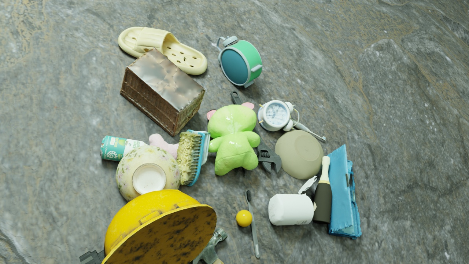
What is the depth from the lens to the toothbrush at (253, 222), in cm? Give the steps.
Edge pixels: (247, 190), (258, 258)
True size parallel to the image plane ≈ 17.0 cm
Size in pixels = √((258 - 247)² + (258 - 190)²) = 69 px
Focal length ≈ 340 px
Distance from the camera = focal length · true size / size in pixels = 340 · 17.0 / 69 = 83.8 cm
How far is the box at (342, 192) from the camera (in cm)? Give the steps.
Edge pixels: (341, 145), (353, 239)
True size parallel to the image plane ≈ 25.9 cm
Size in pixels = √((353 - 341)² + (239 - 145)²) = 95 px
Distance from the camera = focal length · true size / size in pixels = 340 · 25.9 / 95 = 92.7 cm
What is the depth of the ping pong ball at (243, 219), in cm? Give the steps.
Edge pixels: (243, 209), (243, 227)
True size parallel to the image plane ≈ 4.3 cm
Size in pixels = 227 - 209 = 18 px
Distance from the camera = focal length · true size / size in pixels = 340 · 4.3 / 18 = 81.2 cm
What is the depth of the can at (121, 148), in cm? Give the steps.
Edge pixels: (103, 137), (146, 144)
True size parallel to the image plane ≈ 10.1 cm
Size in pixels = √((146 - 103)² + (144 - 137)²) = 44 px
Distance from the camera = focal length · true size / size in pixels = 340 · 10.1 / 44 = 78.0 cm
